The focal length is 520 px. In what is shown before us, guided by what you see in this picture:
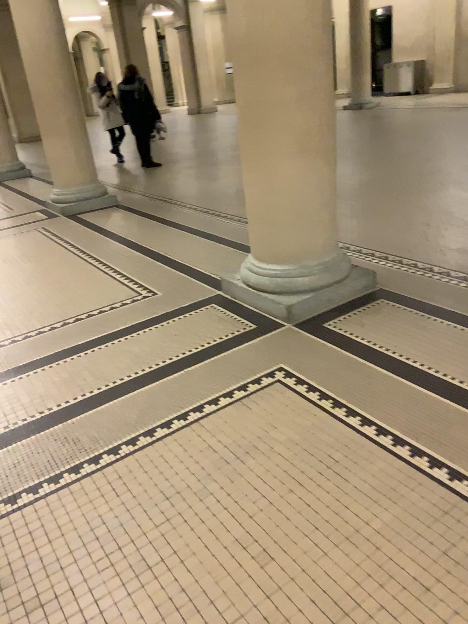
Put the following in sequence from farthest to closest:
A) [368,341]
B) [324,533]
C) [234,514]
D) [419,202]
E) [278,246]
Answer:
[419,202], [278,246], [368,341], [234,514], [324,533]

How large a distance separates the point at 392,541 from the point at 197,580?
1.94 ft

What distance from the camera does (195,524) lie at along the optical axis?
1.71m

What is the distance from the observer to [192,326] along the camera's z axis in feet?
10.1

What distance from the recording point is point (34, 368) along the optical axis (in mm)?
2809

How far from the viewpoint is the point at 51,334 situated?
3.19 meters

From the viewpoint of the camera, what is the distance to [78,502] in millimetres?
1856

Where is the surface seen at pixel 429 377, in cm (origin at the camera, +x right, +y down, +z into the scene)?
(88, 32, 231)

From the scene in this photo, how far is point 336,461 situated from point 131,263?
9.31 feet

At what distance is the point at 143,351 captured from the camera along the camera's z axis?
286 cm

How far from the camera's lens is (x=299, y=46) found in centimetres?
260

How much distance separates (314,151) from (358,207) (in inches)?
88.3

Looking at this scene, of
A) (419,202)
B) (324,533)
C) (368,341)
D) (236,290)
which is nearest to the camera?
(324,533)

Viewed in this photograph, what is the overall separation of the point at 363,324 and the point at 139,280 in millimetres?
1788

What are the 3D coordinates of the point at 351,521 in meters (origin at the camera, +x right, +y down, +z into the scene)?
(0.37, 0.68, 1.64)

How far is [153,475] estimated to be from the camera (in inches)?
76.5

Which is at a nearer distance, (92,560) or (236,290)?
(92,560)

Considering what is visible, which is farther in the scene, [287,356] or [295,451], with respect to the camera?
[287,356]

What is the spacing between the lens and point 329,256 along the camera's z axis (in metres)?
3.23

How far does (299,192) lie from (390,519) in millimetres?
1823

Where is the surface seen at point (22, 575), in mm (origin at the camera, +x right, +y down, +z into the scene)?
(-652, 834, 1601)

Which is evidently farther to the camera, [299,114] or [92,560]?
[299,114]

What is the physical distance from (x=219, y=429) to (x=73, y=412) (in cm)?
71
